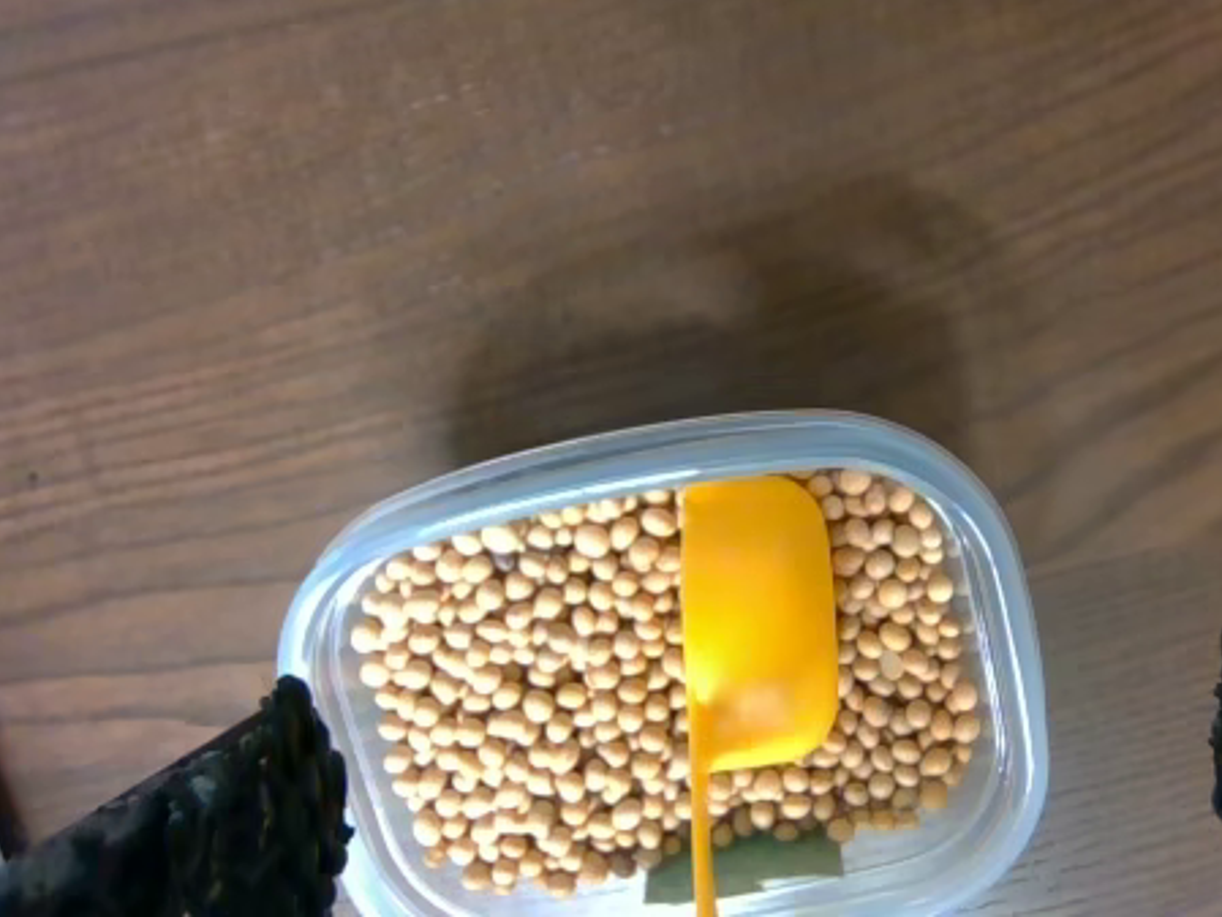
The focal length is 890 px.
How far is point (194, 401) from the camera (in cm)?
25.4
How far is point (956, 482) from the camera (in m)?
0.18
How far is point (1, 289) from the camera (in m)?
0.25
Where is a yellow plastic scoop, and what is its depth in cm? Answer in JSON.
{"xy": [755, 564], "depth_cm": 18.5}
